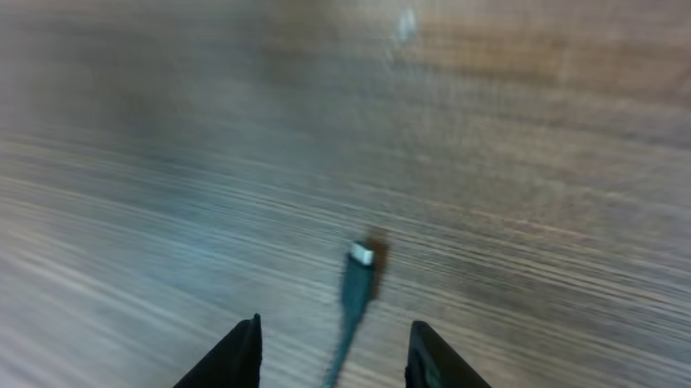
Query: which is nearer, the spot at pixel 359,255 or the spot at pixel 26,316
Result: the spot at pixel 359,255
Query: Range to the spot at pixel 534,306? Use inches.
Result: about 5.8 inches
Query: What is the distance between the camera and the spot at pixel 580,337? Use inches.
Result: about 5.7 inches
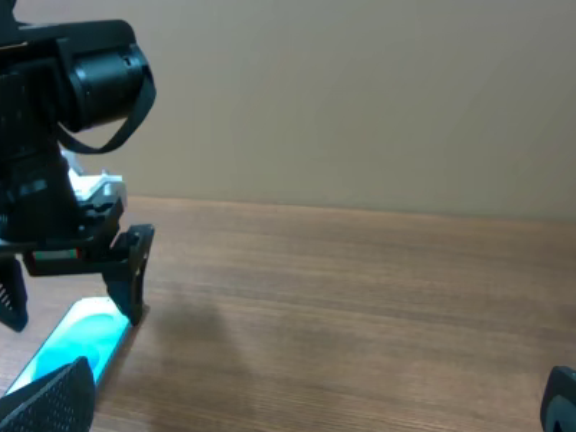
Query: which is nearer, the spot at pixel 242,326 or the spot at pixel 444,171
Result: the spot at pixel 242,326
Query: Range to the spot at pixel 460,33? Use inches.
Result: about 20.2 inches
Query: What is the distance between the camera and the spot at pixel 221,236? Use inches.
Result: about 23.2 inches
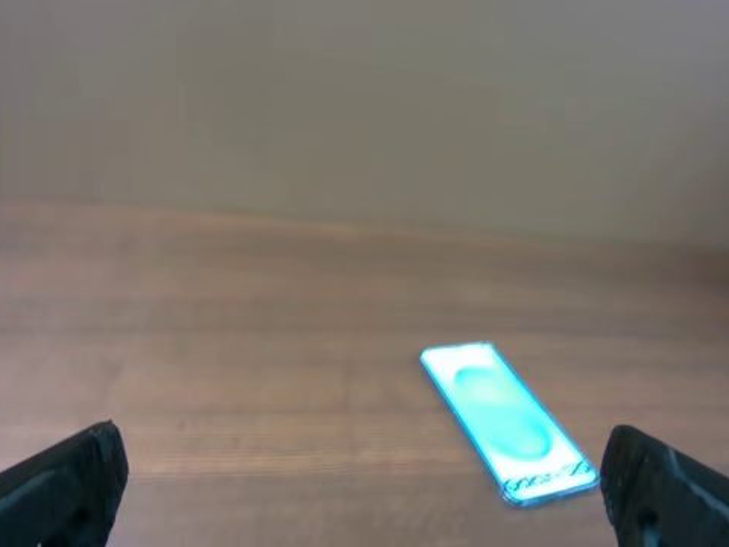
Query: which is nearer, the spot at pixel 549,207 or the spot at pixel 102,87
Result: the spot at pixel 102,87
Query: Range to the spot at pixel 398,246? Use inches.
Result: about 23.3 inches
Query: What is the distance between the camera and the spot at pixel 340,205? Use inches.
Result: about 24.4 inches
